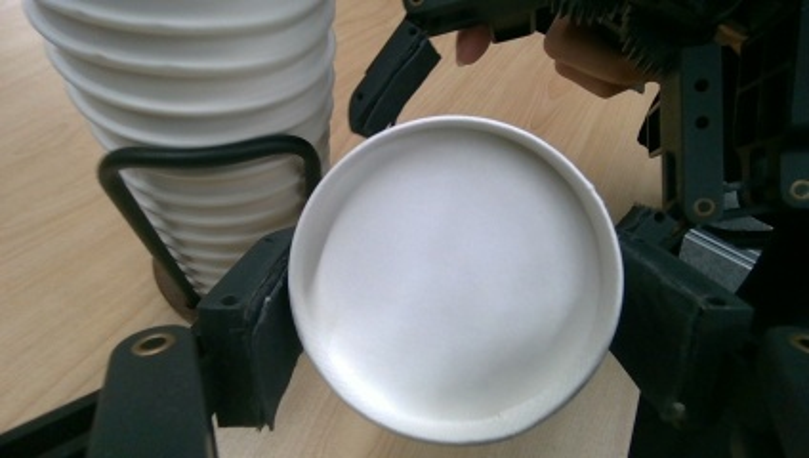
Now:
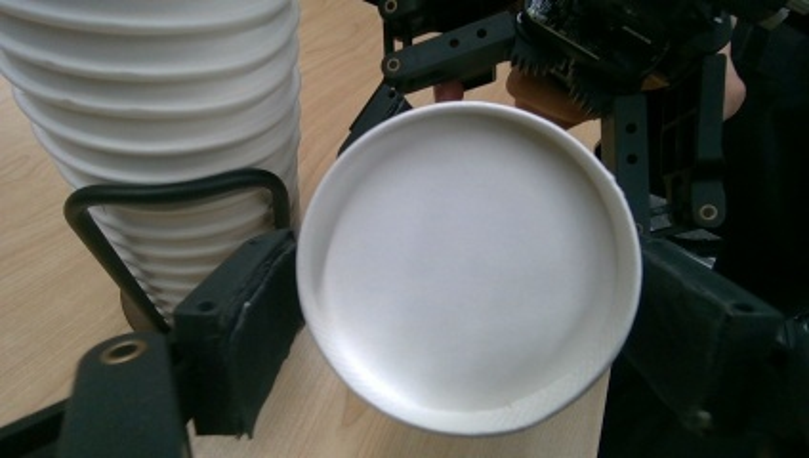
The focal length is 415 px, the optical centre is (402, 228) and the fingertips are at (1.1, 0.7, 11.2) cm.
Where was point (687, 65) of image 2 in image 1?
[777, 10]
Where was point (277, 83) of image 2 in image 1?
[313, 42]
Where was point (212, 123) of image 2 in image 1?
[245, 83]
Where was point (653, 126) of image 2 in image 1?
[729, 86]
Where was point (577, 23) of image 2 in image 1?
out of view
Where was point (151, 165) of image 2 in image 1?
[183, 127]
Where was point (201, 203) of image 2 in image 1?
[232, 169]
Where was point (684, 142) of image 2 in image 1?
[769, 105]
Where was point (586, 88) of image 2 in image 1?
[645, 40]
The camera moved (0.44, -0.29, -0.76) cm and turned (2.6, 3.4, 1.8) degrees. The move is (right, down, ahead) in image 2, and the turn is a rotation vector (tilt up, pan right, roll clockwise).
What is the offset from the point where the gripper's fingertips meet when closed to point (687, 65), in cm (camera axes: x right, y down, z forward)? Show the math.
Match in image 1: (777, 10)
Lens distortion: small
Corrected for the turn = (777, 10) rotated by (-2.6, -3.4, -1.8) degrees = (721, 33)
Parallax in x = 721 − 687 = 34 px
Pixels from centre = 721 − 402 = 319 px
Depth = (focal length × move right − pixels from centre × move ahead) ÷ parallax = (415 × 0.44 − 319 × (-0.76)) ÷ 34 = (182.6 − (-242.44)) ÷ 34 = 425.04 ÷ 34 = 12.5 cm
Right of the camera = (x − centre x) × depth ÷ focal length = (687 − 402) × 12.5 ÷ 415 = 8.6 cm
Down from the camera = (y − centre y) × depth ÷ focal length = (65 − 228) × 12.5 ÷ 415 = -4.9 cm
Offset = (right, down, depth) − fingertips = (8.6, -4.9, 12.5) − (1.1, 0.7, 11.2) = (7.5, -5.6, 1.3) cm
Between the fingers? no
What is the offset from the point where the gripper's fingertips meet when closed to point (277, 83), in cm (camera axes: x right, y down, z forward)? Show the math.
Match in image 1: (313, 42)
Lens distortion: small
Corrected for the turn = (313, 42) rotated by (-2.6, -3.4, -1.8) degrees = (283, 65)
Parallax in y = 65 − 83 = -18 px
Pixels from centre = 65 − 228 = -163 px
Depth = (focal length × move down − pixels from centre × move ahead) ÷ parallax = (415 × (-0.29) − (-163) × (-0.76)) ÷ (-18) = (-120.35 − 123.88) ÷ (-18) = -244.23 ÷ (-18) = 13.6 cm
Right of the camera = (x − centre x) × depth ÷ focal length = (277 − 402) × 13.6 ÷ 415 = -4.1 cm
Down from the camera = (y − centre y) × depth ÷ focal length = (83 − 228) × 13.6 ÷ 415 = -4.8 cm
Offset = (right, down, depth) − fingertips = (-4.1, -4.8, 13.6) − (1.1, 0.7, 11.2) = (-5.2, -5.5, 2.4) cm
Between the fingers? no
